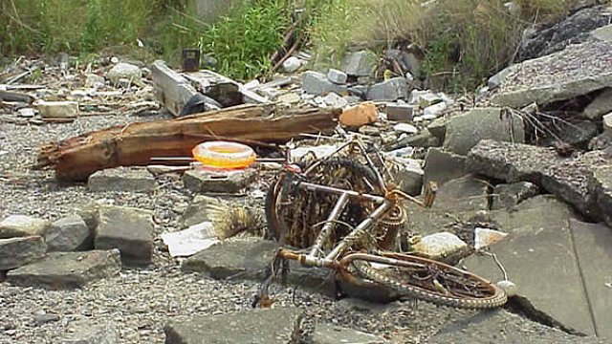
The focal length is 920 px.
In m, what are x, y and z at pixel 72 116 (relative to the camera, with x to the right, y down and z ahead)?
(-1.81, -0.43, 7.16)

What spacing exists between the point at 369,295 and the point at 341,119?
2541 millimetres

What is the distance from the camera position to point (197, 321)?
2832 millimetres

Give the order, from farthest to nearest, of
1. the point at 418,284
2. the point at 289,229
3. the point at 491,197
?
1. the point at 491,197
2. the point at 289,229
3. the point at 418,284

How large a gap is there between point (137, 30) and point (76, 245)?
268 inches

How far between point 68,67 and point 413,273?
6884 millimetres

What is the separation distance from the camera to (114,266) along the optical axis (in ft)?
11.6

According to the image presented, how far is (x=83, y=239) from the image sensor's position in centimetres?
371

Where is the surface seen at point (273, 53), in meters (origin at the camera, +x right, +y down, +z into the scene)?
(-0.31, -1.15, 8.95)

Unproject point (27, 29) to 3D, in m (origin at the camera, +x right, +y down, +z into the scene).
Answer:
(-2.92, -1.50, 9.68)

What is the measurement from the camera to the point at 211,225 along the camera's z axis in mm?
4016

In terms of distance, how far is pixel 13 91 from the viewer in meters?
8.05

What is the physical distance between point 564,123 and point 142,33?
6.42 meters

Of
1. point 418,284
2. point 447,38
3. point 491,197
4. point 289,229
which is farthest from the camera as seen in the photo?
point 447,38

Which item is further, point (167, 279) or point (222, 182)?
point (222, 182)

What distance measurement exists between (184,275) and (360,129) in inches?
102

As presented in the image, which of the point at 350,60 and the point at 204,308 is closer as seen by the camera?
the point at 204,308

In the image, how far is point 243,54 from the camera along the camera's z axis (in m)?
8.84

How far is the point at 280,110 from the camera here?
5.50 meters

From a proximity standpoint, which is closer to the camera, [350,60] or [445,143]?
[445,143]

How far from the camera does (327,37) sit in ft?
27.1

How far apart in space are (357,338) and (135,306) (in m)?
0.87

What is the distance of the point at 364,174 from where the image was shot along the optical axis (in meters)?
3.47
